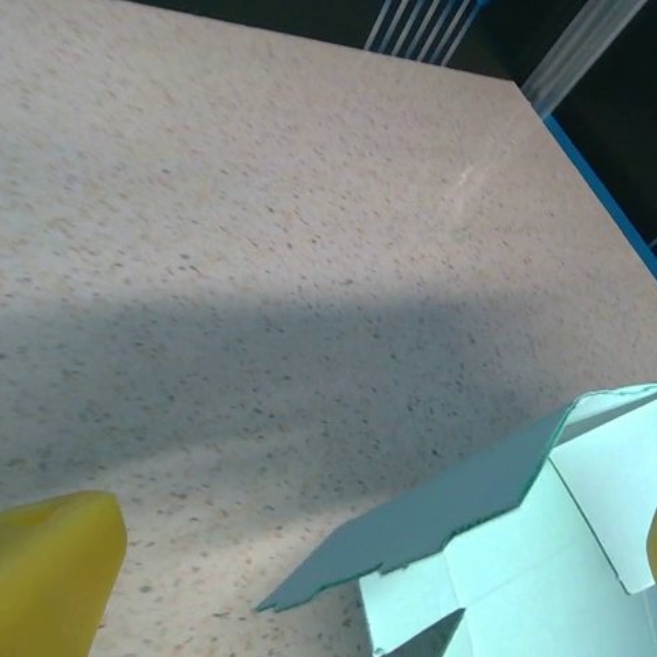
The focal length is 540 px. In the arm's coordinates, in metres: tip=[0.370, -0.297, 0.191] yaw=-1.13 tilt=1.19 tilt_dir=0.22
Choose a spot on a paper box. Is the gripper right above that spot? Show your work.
Paper box: pixel (512, 555)
Going straight down, the gripper lands at: (180, 643)
Offset right in the picture ≈ 0.114 m
Offset up in the picture ≈ 0.033 m
Picture right, in the arm's axes = (cos(yaw), sin(yaw)) = (cos(-1.13), sin(-1.13)) = (0.427, -0.904)
Picture up, in the arm's axes = (-sin(yaw), cos(yaw)) = (0.904, 0.427)
Move = offset right × picture right + offset up × picture up = 0.114 × (0.427, -0.904) + 0.033 × (0.904, 0.427) = (0.079, -0.089) m
Goal = tip + move = (0.370, -0.297) + (0.079, -0.089) = (0.449, -0.386) m
Length of the move = √(0.079² + (-0.089)²) = 0.119 m
Lined up (within 0.02 m)? 0.119 ≥ 0.02, so no
